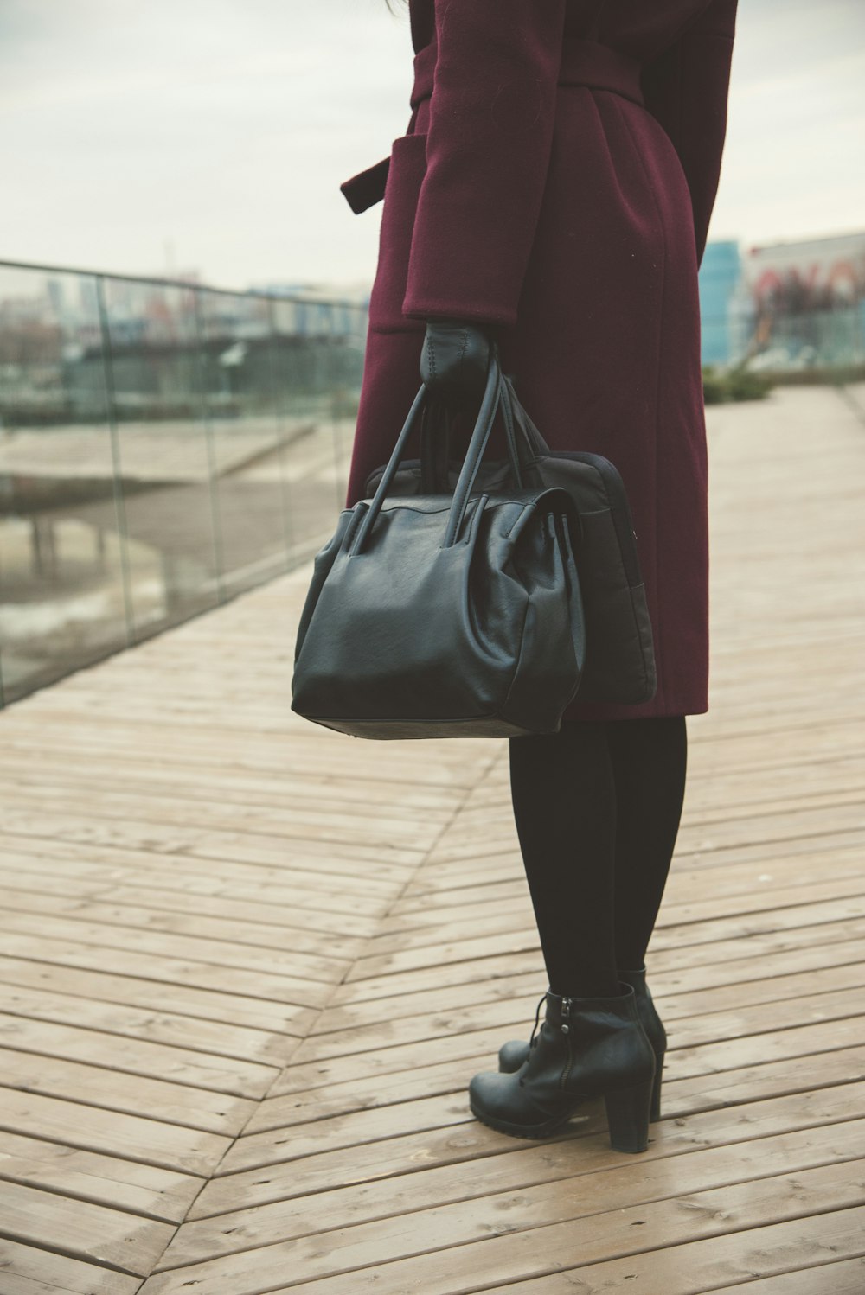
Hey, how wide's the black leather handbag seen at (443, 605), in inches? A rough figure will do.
13 in
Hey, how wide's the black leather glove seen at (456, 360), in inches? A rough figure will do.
4 in
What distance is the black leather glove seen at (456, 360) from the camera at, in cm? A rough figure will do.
213 cm
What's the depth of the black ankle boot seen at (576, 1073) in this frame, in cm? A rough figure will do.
233 cm
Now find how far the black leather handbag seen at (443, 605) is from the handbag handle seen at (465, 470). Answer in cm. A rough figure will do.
17 cm
